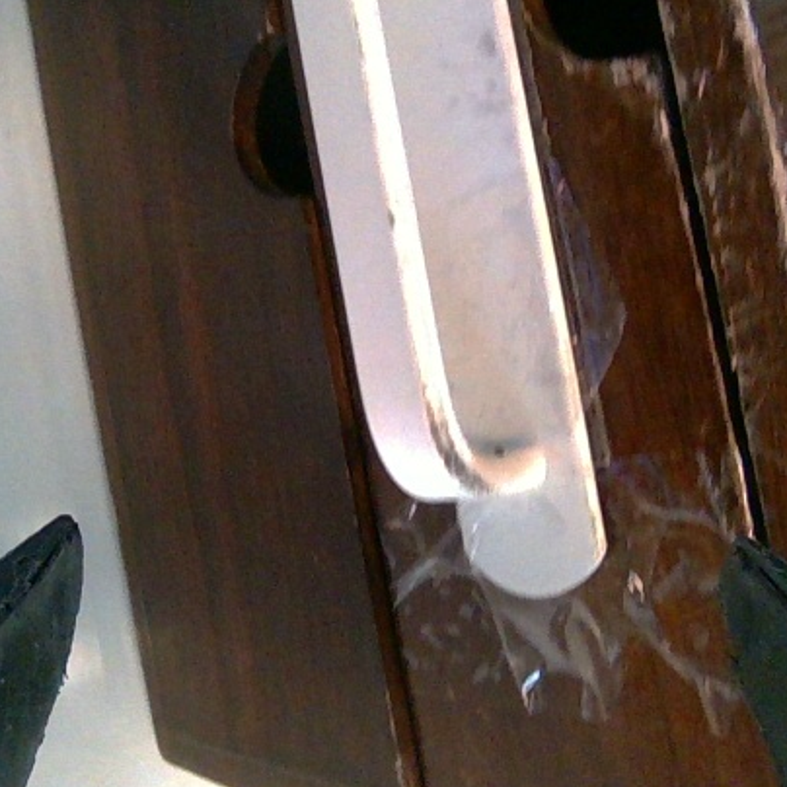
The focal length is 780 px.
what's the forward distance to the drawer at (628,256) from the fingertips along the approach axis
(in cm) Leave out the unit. 4.8
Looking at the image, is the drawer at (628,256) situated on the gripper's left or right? right
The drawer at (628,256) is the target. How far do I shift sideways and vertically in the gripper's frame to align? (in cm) right 4.1 and up 2.2
